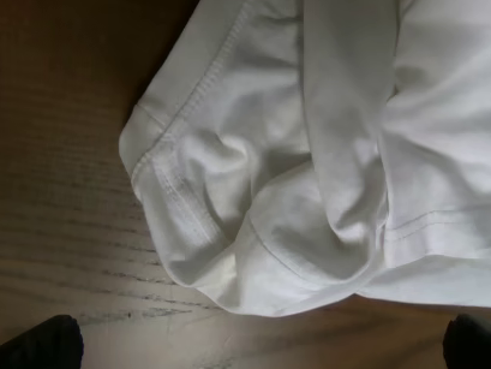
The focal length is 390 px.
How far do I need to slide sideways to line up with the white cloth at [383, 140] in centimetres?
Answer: 5.4 centimetres right.
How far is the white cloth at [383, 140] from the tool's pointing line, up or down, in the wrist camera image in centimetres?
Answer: 1.8 centimetres up.
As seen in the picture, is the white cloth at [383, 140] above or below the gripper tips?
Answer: Above.
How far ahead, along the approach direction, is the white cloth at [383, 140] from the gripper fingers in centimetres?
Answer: 9.8 centimetres.
